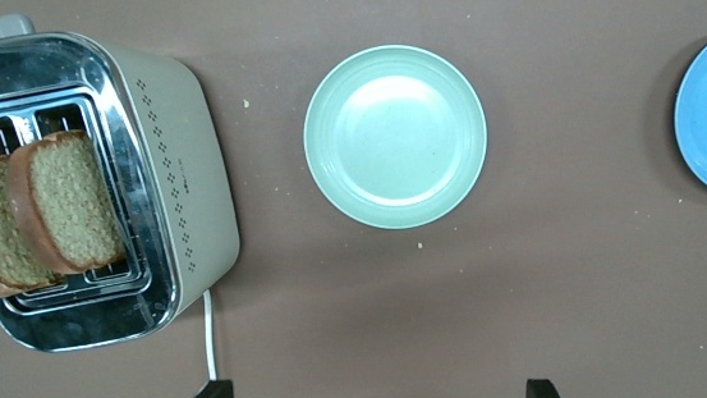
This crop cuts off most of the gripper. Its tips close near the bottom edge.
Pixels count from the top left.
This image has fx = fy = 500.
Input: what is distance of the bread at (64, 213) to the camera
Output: The bread at (64, 213) has a depth from the camera of 363 millimetres.
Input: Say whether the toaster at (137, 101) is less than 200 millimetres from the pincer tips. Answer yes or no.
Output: No
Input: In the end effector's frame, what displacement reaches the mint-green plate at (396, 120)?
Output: Using the gripper's own axes, the move from the fingertips to the mint-green plate at (396, 120) is 8 millimetres to the left, 119 millimetres up and 401 millimetres forward.
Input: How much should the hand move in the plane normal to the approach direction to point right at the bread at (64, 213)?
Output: Aligning the claw with the bread at (64, 213) in the end effector's frame takes 248 millimetres to the left and 37 millimetres up.
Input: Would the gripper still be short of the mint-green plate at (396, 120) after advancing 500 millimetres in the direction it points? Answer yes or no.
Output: No
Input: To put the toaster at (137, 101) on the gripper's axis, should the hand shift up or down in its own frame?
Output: In gripper coordinates, pointing straight at the toaster at (137, 101) requires the gripper to move up.
